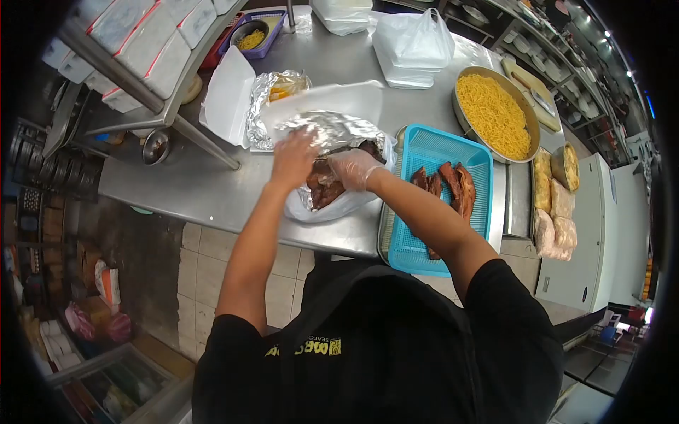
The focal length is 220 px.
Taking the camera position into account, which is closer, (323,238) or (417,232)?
(417,232)

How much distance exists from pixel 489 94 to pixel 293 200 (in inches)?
34.65

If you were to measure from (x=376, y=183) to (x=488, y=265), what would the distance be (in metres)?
0.260

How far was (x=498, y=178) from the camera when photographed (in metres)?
0.644

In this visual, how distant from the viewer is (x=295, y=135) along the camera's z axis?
0.514 meters

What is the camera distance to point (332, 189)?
0.562m

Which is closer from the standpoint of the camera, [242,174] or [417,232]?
[417,232]

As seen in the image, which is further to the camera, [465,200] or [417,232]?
[465,200]

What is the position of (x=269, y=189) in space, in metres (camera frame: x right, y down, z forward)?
(-0.136, -0.058, 0.436)

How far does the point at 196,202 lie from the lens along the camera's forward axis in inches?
24.09

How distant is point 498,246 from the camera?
2.002 ft

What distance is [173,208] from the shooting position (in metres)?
0.604

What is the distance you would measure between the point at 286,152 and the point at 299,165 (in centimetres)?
4.7

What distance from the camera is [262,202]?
0.424 meters

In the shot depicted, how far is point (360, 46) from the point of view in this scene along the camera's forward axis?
2.199ft

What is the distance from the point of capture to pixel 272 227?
410 millimetres

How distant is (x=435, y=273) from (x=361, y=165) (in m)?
0.328

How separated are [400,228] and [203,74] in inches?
36.67

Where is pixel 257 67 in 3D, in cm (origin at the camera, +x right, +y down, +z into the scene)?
(-30.5, -59.9, 67.0)

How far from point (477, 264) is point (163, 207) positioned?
2.931 ft

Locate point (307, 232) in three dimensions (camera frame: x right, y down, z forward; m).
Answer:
(-0.079, 0.044, 0.627)
